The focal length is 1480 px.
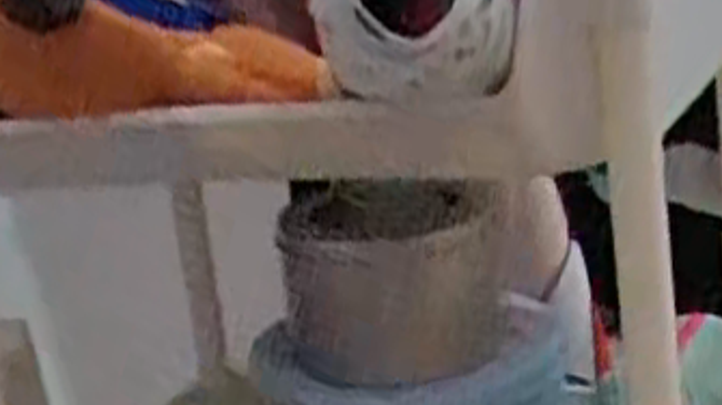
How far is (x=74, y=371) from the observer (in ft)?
2.96

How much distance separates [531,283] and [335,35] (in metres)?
0.23

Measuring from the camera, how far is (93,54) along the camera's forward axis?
490mm

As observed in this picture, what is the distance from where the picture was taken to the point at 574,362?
67.9 centimetres

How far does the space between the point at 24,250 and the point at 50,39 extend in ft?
1.26

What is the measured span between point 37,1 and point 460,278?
20.7cm

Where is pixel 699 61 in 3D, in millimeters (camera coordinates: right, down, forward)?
(122, -51, 531)

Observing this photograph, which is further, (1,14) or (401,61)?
(1,14)

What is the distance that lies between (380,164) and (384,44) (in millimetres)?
80

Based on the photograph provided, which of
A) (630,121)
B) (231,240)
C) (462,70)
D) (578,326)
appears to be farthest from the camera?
(231,240)

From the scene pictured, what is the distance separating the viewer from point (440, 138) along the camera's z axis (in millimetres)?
454

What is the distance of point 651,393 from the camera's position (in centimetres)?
51.4

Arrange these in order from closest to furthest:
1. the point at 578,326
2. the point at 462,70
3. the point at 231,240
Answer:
the point at 462,70, the point at 578,326, the point at 231,240

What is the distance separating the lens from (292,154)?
49.6cm

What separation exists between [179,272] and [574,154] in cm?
30.8

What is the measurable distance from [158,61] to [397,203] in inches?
4.46

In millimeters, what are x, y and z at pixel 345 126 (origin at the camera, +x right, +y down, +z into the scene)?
(-5, -24, 465)

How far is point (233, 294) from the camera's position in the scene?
0.74 metres

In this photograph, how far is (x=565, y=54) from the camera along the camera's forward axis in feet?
1.53

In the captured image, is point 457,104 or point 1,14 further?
point 1,14

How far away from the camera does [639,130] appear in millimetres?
493

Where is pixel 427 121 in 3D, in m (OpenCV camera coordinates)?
(0.020, -0.024, 0.445)

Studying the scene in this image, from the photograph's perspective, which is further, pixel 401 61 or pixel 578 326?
pixel 578 326
